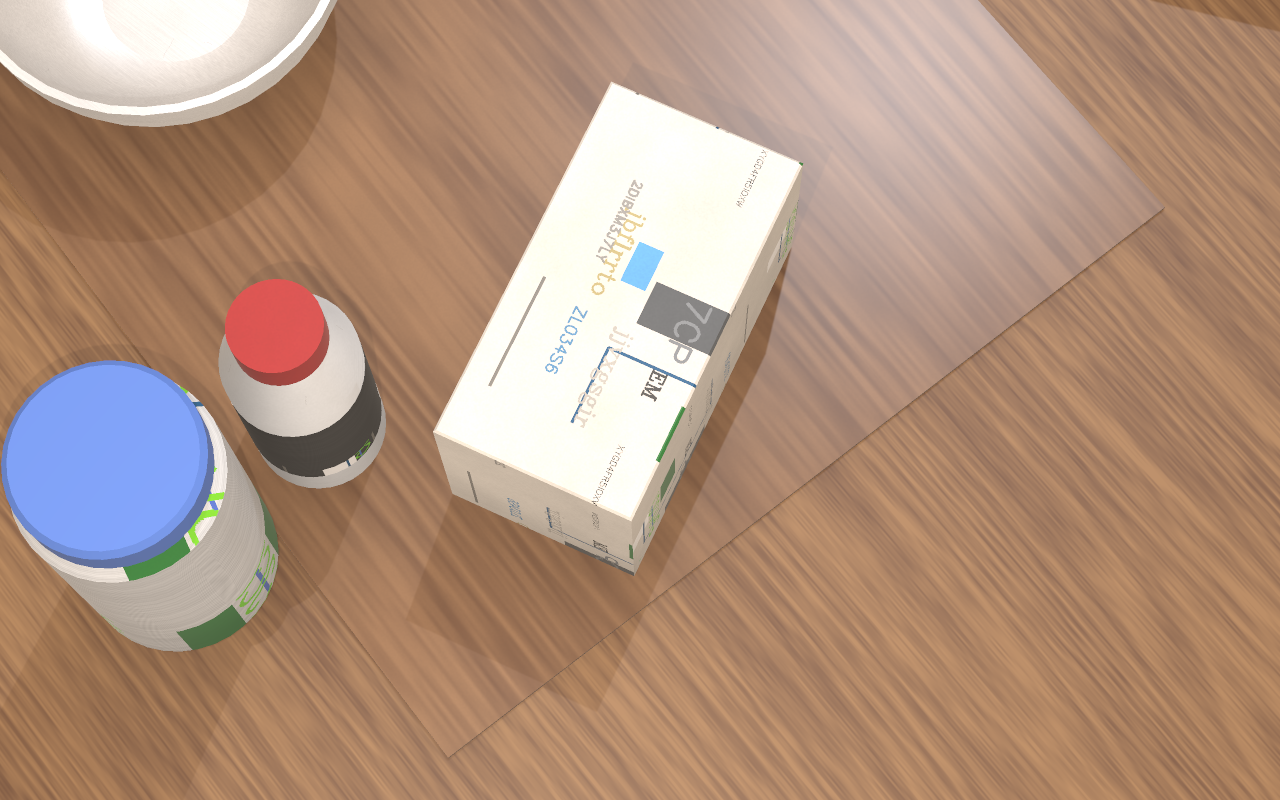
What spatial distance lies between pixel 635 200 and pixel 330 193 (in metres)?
0.14

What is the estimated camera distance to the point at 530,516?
836 millimetres

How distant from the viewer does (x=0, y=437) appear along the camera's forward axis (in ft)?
2.85

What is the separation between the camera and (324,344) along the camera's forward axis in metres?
0.77

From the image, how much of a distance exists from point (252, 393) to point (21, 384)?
132 millimetres

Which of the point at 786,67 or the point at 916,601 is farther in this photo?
the point at 786,67

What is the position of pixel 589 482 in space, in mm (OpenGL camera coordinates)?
(-16, -25, -780)

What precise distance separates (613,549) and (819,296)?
123 mm

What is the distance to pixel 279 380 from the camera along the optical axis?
0.77m

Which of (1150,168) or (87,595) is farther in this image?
(1150,168)

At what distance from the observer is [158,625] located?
0.80 m

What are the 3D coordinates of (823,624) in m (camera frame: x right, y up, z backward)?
(0.061, -0.075, -0.846)

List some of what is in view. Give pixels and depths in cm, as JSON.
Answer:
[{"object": "jar", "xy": [140, 505], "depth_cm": 72.5}]

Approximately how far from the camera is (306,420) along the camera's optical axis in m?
0.79

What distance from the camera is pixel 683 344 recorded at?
0.79 meters

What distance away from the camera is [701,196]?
807 mm

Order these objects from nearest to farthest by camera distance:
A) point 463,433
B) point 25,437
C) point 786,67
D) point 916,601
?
1. point 25,437
2. point 463,433
3. point 916,601
4. point 786,67

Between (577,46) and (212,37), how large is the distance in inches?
5.14
